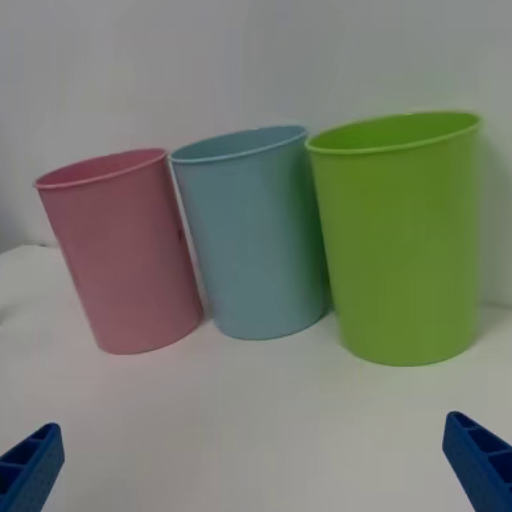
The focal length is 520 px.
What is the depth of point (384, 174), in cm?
41.8
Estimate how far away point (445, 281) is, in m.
0.466
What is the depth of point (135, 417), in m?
0.532
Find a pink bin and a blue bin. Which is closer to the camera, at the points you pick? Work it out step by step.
Pink bin: at (124, 250), depth ≈ 59.6 cm
Blue bin: at (256, 231), depth ≈ 54.0 cm
Comparison: 54.0 < 59.6
Closer: blue bin
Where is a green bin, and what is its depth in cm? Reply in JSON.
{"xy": [401, 236], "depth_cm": 44.3}
